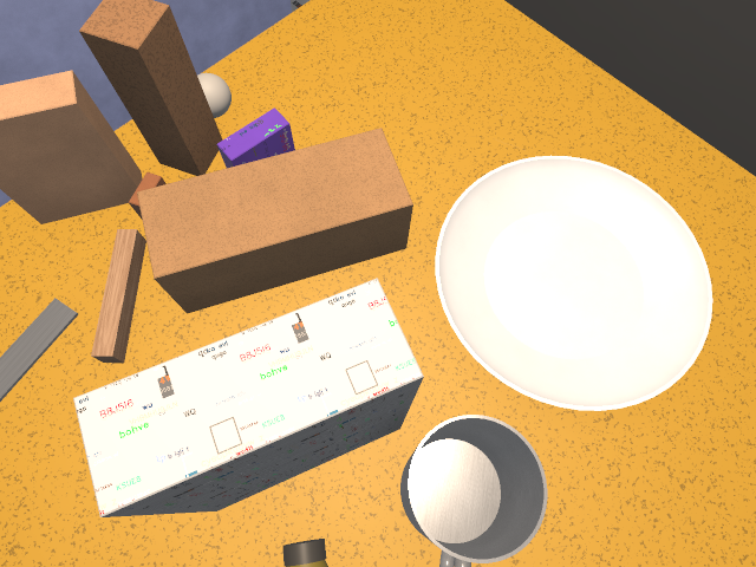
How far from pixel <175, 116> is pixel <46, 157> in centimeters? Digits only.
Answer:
10.5
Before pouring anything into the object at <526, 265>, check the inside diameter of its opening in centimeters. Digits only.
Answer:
23.2
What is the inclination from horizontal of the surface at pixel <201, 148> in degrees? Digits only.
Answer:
90
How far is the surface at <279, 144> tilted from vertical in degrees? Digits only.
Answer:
0
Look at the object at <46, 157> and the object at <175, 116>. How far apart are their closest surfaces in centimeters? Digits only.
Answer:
1.9
